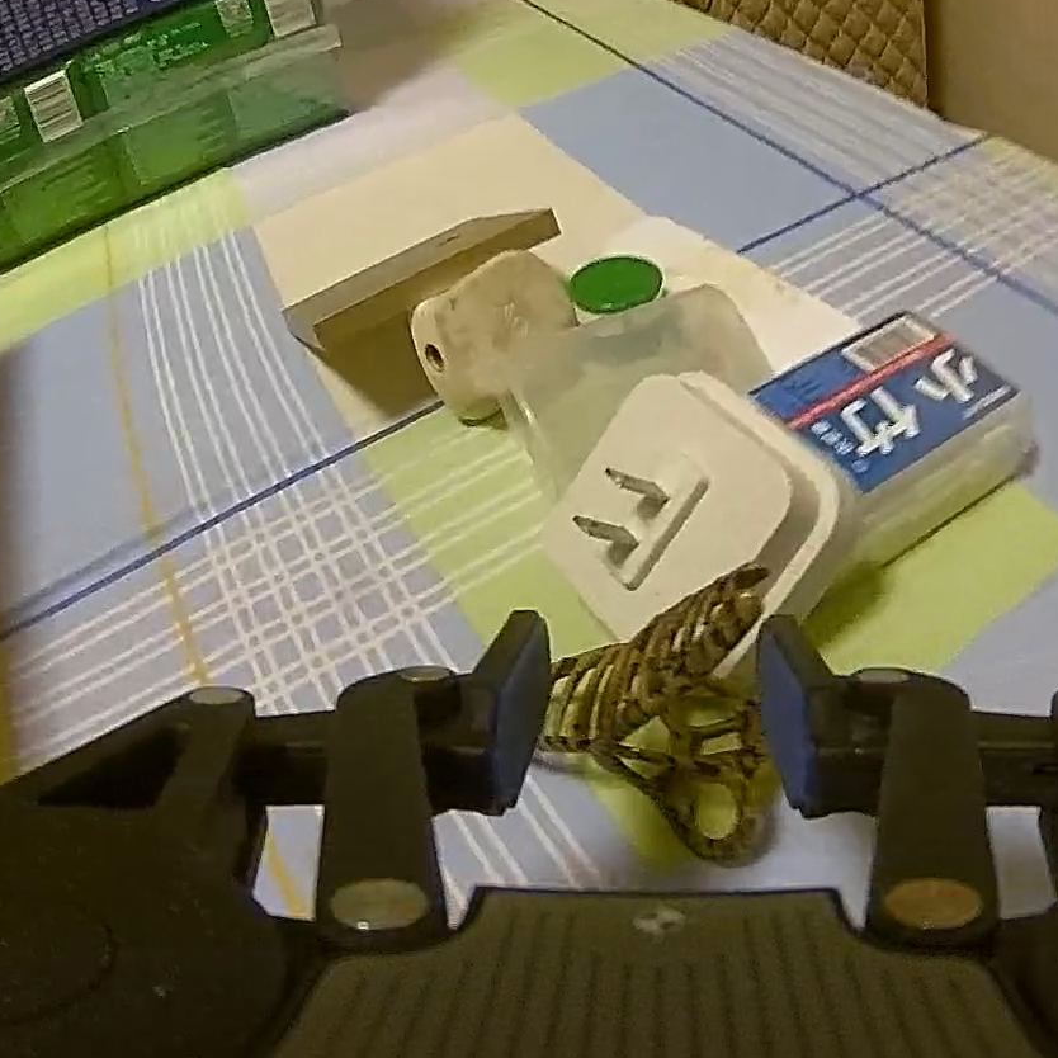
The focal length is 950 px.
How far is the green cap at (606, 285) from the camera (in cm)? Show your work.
Actual size ≈ 3.0 cm
Edge pixels: (571, 294), (661, 272)
Size in pixels = √((661 − 571)² + (294 − 272)²) = 93 px
Distance = focal length × actual size / size in pixels = 950 × 3.0 / 93 = 30.6 cm
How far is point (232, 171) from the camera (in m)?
0.453
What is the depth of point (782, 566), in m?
0.201
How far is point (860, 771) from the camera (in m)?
0.100
